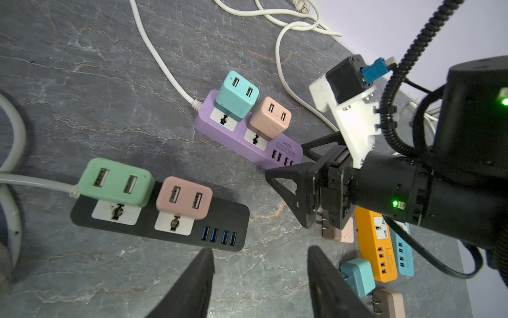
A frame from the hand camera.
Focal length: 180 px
Prompt: from the fingertips, is the teal plug at 235,100 under 0.1 m away
Answer yes or no.
Response: No

Prompt: Ignoring left-right and up-down, how far ahead of the fingers along the tool axis is the orange socket strip at 373,231, in metres?
Response: 0.156

Prompt: Should the hand be moved left or right to match up with the orange socket strip at 373,231?
Response: right

